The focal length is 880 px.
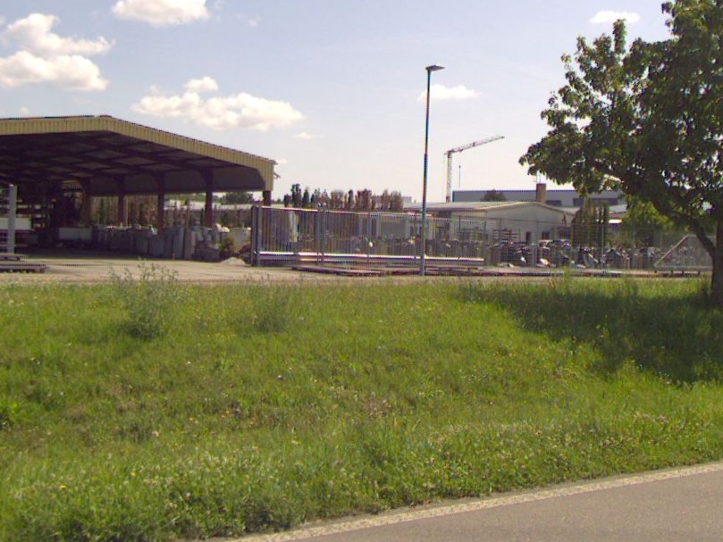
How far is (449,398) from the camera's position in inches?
342

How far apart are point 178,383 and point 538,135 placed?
331 inches

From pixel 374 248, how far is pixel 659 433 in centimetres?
2747

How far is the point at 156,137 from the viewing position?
3509 cm

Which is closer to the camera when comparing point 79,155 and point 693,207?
point 693,207

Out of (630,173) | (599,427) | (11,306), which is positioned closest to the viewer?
(599,427)

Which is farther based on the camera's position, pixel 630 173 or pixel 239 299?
pixel 630 173

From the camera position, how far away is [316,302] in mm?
11095

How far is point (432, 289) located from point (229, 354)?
5.20m

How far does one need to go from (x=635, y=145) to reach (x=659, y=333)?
2.81 m

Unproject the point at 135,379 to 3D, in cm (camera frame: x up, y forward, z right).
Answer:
(-94, 788, -204)

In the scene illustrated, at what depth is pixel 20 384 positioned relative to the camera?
7.44m

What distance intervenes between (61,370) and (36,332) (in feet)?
2.64

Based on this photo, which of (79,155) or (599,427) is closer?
(599,427)

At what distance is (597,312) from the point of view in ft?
41.7

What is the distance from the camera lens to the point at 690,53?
13.5m

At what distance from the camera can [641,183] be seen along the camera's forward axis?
13.4 meters

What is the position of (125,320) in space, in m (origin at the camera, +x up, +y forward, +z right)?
(-0.48, 8.90, -2.41)

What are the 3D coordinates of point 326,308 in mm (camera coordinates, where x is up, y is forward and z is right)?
(-431, 10638, -426)

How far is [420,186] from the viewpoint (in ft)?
93.1

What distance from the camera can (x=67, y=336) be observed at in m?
8.25

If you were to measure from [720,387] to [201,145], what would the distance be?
27.6 m

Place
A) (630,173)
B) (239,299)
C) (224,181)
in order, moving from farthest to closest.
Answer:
1. (224,181)
2. (630,173)
3. (239,299)
